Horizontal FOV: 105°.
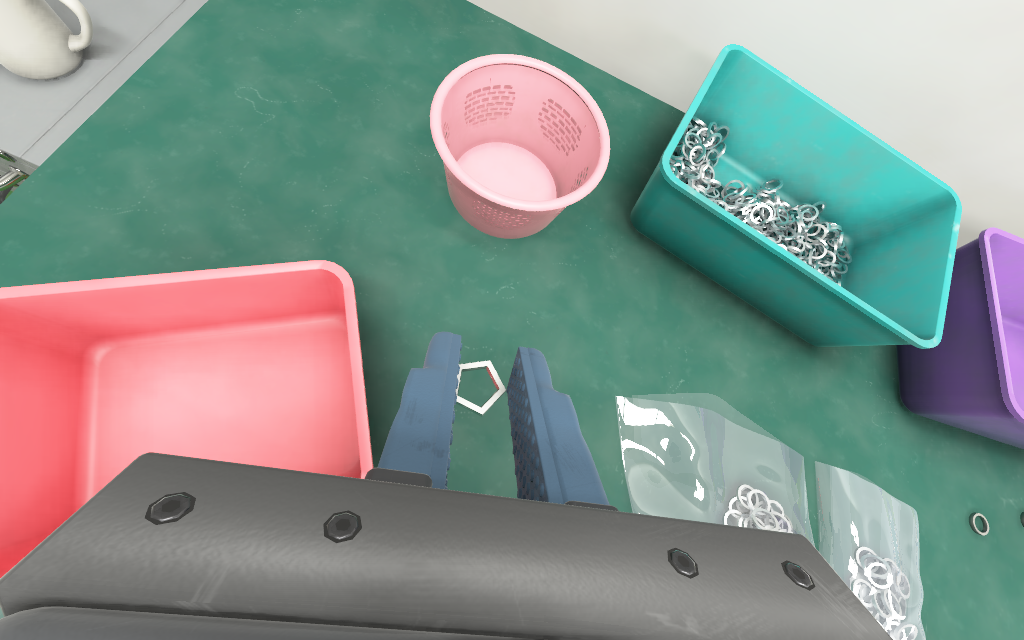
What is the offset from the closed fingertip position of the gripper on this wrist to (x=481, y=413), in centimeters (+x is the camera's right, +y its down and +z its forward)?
(-0.1, 1.9, -0.4)

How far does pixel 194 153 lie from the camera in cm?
32.1

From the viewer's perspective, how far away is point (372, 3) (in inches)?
15.76

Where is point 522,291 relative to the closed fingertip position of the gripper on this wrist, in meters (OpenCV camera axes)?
(0.020, -0.042, 0.196)

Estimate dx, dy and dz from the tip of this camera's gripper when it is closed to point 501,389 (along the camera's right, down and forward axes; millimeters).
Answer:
(6, 11, 1)

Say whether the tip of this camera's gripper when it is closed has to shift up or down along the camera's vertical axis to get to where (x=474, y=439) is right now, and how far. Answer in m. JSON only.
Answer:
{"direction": "down", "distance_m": 0.077}

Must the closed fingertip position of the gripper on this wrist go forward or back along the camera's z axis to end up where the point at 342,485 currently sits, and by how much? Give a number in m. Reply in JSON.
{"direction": "back", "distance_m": 0.093}

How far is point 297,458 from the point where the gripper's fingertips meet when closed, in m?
0.20

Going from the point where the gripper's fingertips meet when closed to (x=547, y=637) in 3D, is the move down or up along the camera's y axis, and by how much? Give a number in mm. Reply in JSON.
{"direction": "down", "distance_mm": 22}

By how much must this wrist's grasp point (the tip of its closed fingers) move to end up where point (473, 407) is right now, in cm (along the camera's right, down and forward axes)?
(-0.4, 1.6, -0.4)

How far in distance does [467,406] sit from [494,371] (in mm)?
17

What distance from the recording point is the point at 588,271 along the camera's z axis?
1.205 feet

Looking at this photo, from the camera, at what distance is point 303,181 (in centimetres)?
33.4

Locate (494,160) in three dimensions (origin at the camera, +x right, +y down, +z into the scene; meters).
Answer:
(-0.017, -0.152, 0.374)

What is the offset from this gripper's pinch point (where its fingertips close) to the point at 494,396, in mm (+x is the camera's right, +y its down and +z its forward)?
(4, 13, -1)

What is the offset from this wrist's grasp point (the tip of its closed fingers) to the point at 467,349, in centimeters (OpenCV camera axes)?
(-2.6, 0.8, 17.2)

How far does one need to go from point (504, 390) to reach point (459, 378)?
0.02 meters

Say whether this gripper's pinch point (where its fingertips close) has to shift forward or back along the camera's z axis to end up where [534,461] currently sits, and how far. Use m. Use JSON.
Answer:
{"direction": "back", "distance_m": 0.056}

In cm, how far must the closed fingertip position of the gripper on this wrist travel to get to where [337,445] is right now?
19.0

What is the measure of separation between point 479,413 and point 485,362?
0.066 feet
